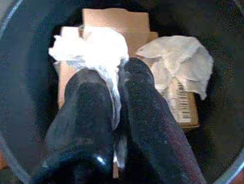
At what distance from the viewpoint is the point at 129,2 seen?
14.01 inches

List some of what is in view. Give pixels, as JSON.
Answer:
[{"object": "white crumpled tissue", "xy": [92, 50]}]

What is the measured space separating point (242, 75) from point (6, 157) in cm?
27.1

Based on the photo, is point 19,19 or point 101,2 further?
point 101,2

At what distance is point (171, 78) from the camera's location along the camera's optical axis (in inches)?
13.91

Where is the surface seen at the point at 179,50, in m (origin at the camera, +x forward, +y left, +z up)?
(0.344, -0.081, 0.059)

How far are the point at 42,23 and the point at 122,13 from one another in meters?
0.118

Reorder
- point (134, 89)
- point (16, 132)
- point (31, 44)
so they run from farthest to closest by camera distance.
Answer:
point (31, 44), point (16, 132), point (134, 89)

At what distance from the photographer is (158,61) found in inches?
14.31

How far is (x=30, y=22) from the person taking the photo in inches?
11.85

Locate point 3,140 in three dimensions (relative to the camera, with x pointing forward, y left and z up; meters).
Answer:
(0.240, 0.125, -0.051)

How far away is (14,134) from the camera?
267 millimetres

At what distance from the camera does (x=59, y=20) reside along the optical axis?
346mm

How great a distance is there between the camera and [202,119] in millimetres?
346

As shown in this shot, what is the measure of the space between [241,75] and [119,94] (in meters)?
0.244

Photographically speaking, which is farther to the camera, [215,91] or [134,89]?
[215,91]

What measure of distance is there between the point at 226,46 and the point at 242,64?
3.3 cm

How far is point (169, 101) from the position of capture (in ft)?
1.171
